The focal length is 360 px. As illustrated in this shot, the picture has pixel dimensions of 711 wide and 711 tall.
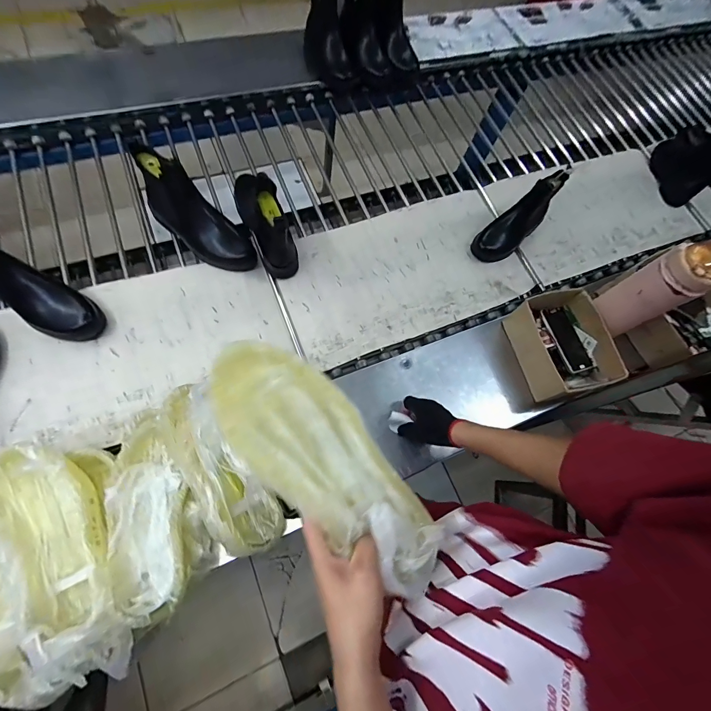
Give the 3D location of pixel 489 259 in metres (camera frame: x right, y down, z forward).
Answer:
(0.343, -0.247, 0.919)

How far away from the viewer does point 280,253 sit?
2.594ft

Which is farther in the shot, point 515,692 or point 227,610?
point 227,610

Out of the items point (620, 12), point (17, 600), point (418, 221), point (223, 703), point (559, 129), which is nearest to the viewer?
point (17, 600)

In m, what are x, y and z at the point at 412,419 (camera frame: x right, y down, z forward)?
(0.109, 0.123, 0.687)

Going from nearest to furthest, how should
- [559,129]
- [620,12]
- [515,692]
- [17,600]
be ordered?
1. [515,692]
2. [17,600]
3. [559,129]
4. [620,12]

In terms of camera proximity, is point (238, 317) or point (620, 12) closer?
point (238, 317)

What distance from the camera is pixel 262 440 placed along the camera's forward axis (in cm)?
36.6

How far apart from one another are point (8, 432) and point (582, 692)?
0.85 metres

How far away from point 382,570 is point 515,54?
1.68m

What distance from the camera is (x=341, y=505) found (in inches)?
14.85

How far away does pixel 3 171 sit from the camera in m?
0.86

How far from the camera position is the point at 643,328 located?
0.81 m

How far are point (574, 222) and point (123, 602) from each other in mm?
1291

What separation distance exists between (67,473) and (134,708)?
4.061 ft

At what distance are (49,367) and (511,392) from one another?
0.94 metres

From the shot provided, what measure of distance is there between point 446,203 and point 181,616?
4.894 feet

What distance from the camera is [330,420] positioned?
0.40m

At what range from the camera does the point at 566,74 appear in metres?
1.41

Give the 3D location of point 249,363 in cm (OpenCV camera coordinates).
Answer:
(-10.8, 0.8, 36.7)

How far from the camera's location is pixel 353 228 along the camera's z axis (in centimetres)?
88.6

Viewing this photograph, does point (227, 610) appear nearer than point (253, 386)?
No

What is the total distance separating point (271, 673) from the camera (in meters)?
1.14
